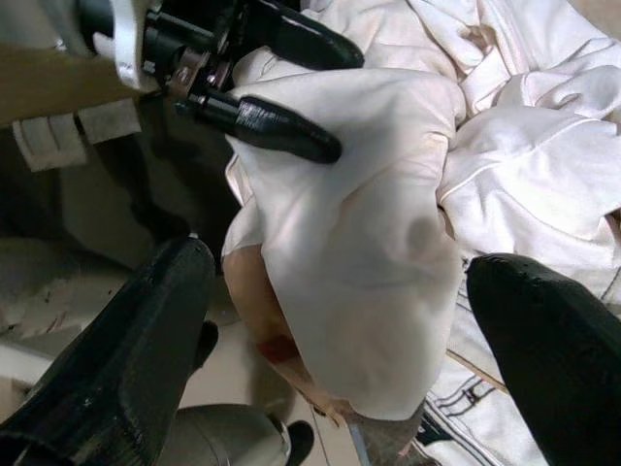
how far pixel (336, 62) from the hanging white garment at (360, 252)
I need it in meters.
0.11 m.

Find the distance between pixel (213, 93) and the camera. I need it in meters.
0.18 m.

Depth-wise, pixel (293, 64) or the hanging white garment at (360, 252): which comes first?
The hanging white garment at (360, 252).

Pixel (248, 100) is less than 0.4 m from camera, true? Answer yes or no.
Yes.

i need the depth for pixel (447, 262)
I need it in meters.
0.18 m.

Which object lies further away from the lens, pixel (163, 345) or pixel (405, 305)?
Pixel (405, 305).

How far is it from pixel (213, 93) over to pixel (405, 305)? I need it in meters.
0.13 m.

